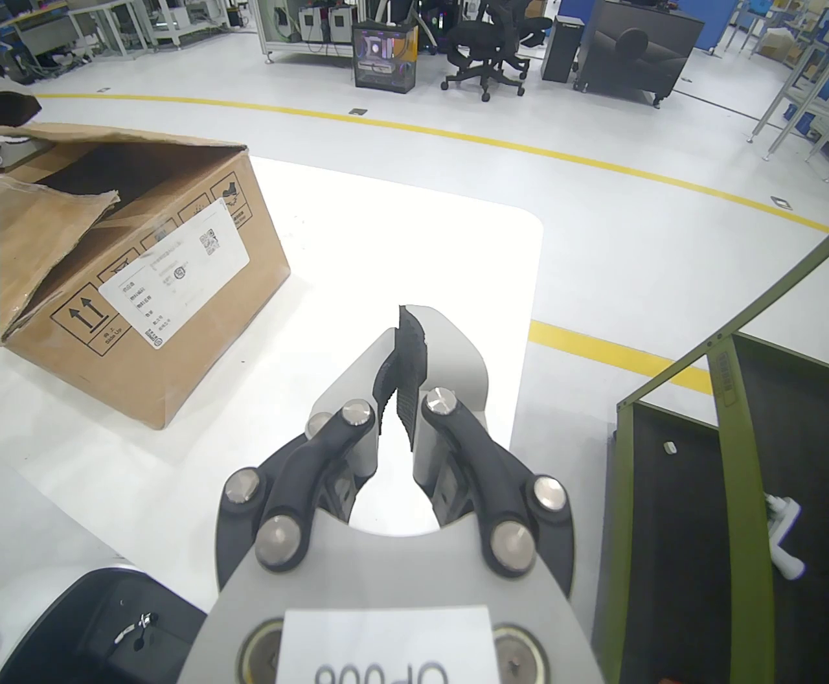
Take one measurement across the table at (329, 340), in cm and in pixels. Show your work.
Physical size: about 64.4 cm
Edge pixels: (84, 525), (507, 207)
Size in the image = sqrt((507 - 84)^2 + (525 - 207)^2) = 529 px
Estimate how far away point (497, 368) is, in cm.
34.1
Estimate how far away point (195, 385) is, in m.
0.327
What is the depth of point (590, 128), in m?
2.186
